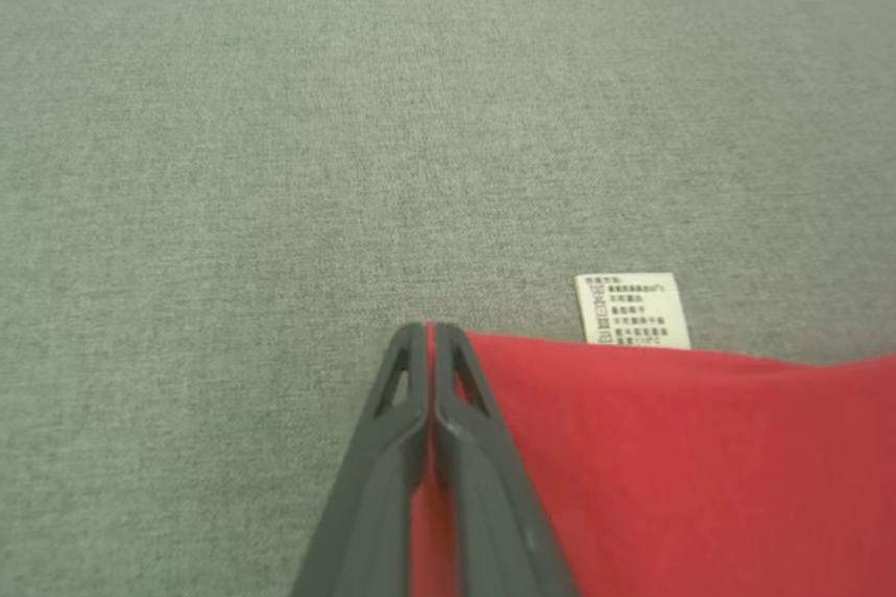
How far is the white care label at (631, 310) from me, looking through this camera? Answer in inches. 4.9
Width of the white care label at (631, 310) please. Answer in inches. 1.1
